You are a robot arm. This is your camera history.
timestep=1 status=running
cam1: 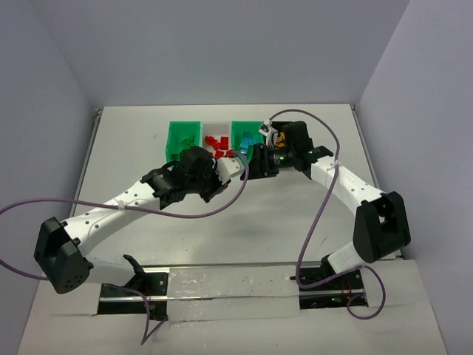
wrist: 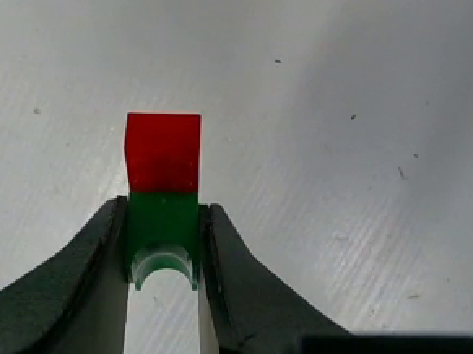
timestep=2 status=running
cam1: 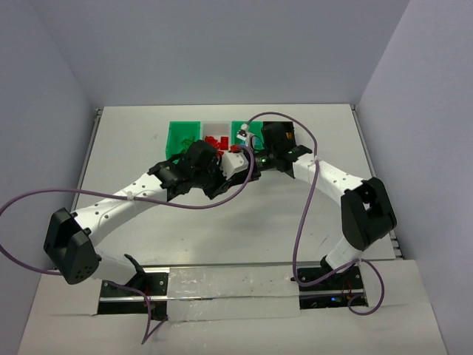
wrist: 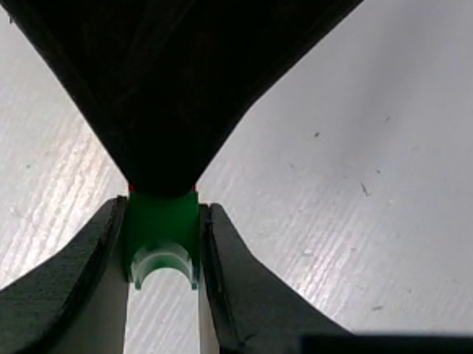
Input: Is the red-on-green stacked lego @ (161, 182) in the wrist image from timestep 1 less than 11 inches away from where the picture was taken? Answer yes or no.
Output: Yes.
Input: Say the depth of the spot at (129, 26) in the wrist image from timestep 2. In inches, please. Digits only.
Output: 4.0
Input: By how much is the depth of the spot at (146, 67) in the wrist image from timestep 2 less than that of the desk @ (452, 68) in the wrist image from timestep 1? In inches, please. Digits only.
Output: 7.3
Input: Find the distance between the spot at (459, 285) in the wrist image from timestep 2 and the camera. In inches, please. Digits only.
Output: 12.4
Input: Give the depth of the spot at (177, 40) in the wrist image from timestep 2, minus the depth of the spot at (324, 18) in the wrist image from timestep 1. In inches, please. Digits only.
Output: -7.4
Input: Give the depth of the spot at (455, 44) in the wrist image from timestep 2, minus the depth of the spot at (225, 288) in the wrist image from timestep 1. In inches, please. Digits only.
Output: 8.1
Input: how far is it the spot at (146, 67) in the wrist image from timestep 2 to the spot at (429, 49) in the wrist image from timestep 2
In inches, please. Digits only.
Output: 8.6
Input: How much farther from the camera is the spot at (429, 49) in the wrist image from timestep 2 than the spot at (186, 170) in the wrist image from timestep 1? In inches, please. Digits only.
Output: 6.2
